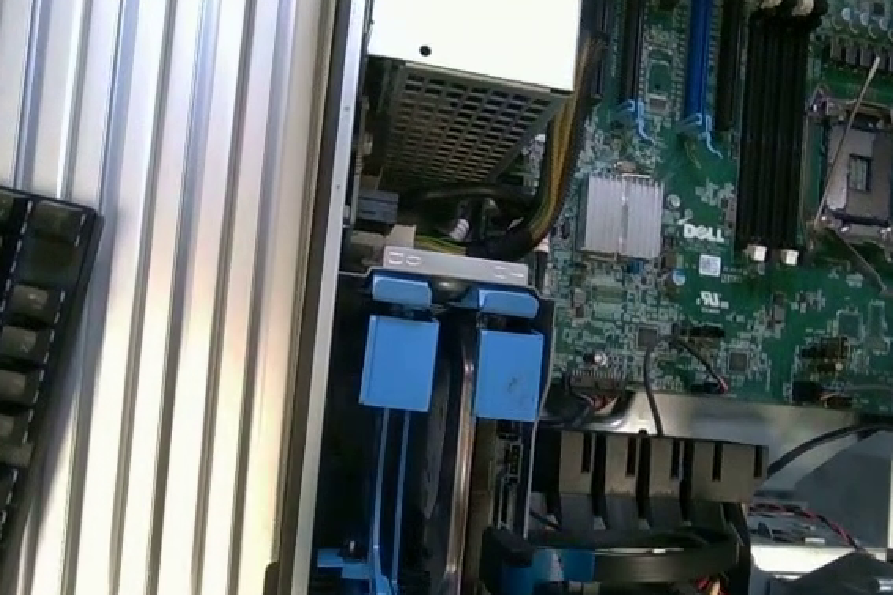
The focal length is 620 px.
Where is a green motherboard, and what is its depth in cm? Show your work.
Location: (800, 325)
Edge pixels: (739, 35), (739, 397)
Size in pixels = 397 - 35 = 362 px
True size ≈ 20.7 cm
Distance = focal length · true size / size in pixels = 620 · 20.7 / 362 = 35.5 cm
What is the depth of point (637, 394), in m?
0.348
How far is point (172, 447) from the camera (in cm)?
31.7
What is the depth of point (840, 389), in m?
0.357
